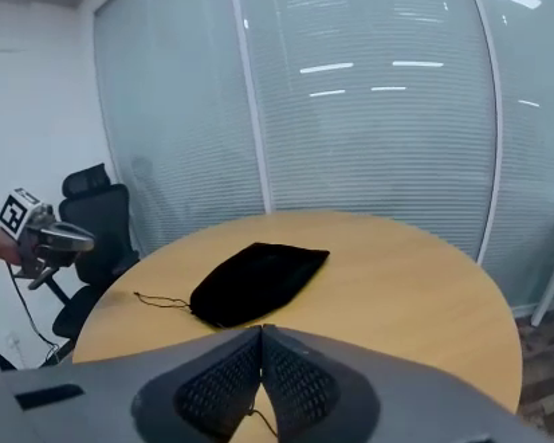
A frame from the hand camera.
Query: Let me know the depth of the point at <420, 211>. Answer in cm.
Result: I'd estimate 81.4 centimetres.
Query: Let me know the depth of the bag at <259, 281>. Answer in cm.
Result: I'd estimate 43.8 centimetres.
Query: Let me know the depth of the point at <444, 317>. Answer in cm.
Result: I'd estimate 27.6 centimetres.
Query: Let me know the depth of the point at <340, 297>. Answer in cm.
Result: I'd estimate 37.2 centimetres.
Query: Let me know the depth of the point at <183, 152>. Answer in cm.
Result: I'd estimate 99.7 centimetres.
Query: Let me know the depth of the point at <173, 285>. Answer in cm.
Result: I'd estimate 45.6 centimetres.
